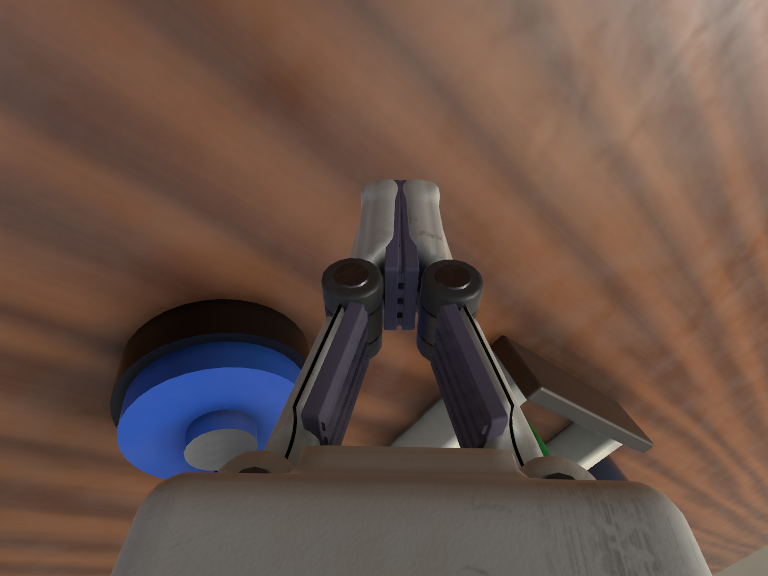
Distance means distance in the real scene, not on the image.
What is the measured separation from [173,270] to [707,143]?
1.075 feet

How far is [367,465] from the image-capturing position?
6.1cm

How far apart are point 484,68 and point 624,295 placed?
9.10 inches

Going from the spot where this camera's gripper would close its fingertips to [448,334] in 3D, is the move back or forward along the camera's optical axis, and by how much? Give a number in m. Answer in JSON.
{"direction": "back", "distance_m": 0.043}

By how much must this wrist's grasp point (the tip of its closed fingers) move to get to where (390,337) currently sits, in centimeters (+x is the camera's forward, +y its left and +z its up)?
(15.6, 0.0, -5.1)

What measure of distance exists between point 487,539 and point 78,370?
26.0 centimetres

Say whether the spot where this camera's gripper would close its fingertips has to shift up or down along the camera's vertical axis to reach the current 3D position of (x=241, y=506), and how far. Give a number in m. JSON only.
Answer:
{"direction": "down", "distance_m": 0.044}

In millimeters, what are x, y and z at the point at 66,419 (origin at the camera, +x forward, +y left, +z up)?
(253, 190, -79)

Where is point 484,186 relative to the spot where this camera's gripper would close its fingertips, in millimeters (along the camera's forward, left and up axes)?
(104, -52, 40)

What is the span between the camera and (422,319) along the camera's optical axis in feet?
0.353

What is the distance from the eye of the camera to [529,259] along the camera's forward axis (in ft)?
0.936

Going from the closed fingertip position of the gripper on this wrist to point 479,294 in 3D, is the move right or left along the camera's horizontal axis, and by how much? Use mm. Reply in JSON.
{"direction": "right", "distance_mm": 17}

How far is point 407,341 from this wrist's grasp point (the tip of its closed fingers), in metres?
0.173

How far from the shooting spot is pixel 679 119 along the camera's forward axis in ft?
0.824

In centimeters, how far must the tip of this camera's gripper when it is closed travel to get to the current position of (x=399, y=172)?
9.4

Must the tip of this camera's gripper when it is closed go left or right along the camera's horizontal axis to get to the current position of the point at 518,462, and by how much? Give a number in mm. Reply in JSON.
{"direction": "right", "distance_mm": 20}

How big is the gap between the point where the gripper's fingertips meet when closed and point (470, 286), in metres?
0.042

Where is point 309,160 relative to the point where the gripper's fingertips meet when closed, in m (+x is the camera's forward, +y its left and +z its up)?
(0.067, 0.040, 0.044)

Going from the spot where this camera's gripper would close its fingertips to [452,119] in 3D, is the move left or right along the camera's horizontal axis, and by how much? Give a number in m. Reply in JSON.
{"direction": "right", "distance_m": 0.029}

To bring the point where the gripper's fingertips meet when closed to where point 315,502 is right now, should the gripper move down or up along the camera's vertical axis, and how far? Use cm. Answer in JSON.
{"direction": "down", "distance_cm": 4.4}
